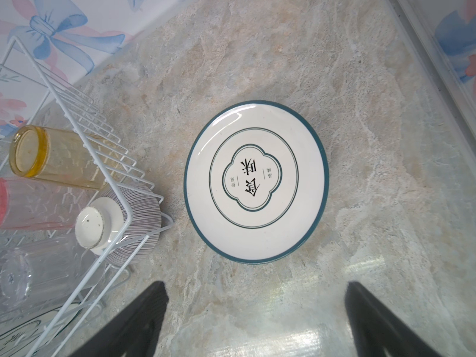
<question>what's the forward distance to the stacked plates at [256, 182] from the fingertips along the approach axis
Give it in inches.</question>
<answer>About 6.0 inches, forward only.</answer>
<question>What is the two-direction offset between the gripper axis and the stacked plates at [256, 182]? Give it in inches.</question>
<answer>Move 0.1 inches right and 1.0 inches down.</answer>
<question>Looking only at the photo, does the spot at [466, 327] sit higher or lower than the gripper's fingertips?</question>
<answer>In the photo, the spot at [466, 327] appears lower than the gripper's fingertips.</answer>
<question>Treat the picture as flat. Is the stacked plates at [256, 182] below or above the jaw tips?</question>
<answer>In the picture, the stacked plates at [256, 182] is above the jaw tips.</answer>
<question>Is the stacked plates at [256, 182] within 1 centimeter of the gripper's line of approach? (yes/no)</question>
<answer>no</answer>
